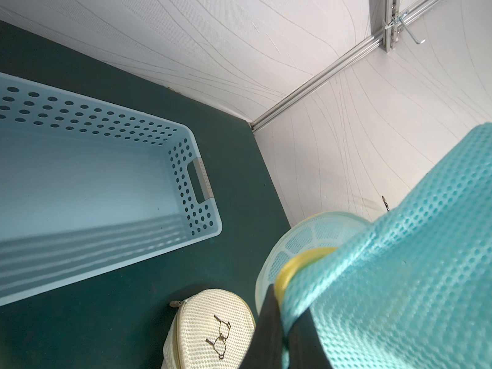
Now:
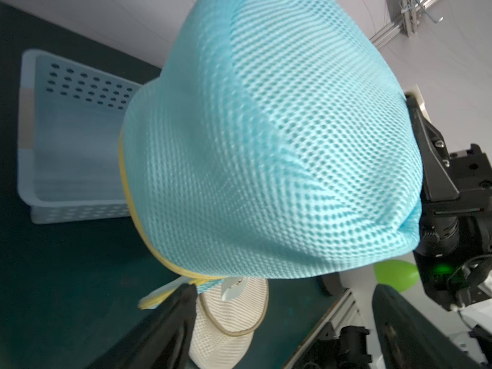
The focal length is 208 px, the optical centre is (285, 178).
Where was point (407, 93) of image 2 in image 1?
moved
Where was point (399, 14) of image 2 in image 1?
[380, 28]
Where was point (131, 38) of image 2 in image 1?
[67, 22]
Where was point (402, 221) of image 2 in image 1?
moved
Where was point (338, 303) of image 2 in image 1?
hidden
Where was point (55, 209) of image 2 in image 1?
out of view
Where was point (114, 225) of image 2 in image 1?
[50, 300]
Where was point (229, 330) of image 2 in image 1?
out of view
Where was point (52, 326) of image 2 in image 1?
out of view
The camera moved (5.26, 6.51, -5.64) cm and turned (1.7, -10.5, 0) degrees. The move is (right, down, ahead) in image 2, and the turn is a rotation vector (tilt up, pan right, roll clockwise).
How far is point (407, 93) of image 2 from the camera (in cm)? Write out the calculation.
In image 1: it moved, so can't triangulate
Depth by eye ≈ 14.3 cm
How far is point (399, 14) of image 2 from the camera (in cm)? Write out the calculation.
In image 1: (380, 28)
Lens distortion: small, but non-square pixels can throw off triangulation
Depth by eye ≈ 67.5 cm
